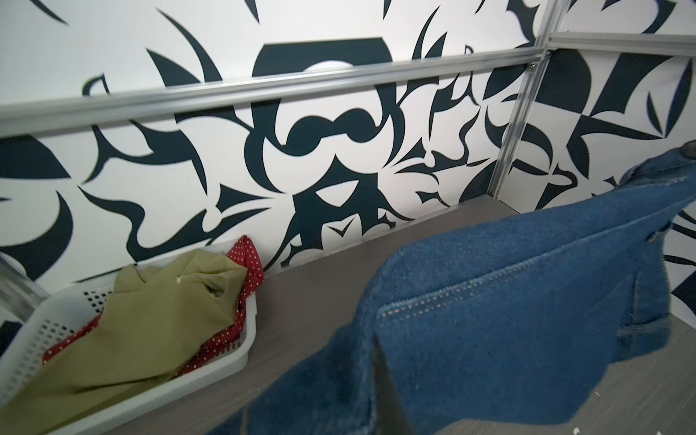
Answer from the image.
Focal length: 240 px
> Need depth of the spot at 601,55 from the camera. I need it in cm.
56.5 cm
> Could you work out the distance between the spot at 601,55 and the spot at 485,279 in cm?
77.6 cm
> Tell me the distance between the spot at 269,208 and the spot at 465,99. I need it in cm.
58.0 cm
> closer to camera: the spot at 353,135 or the spot at 485,279?
the spot at 485,279
> Give me the range from the camera to the spot at 465,99. I need it in cm.
66.0 cm
> what depth is the spot at 269,208 at
I need it in cm.
57.7 cm
> Tell me if the spot at 186,243 is nearer to the camera than 100 cm. (Y/N)
Y
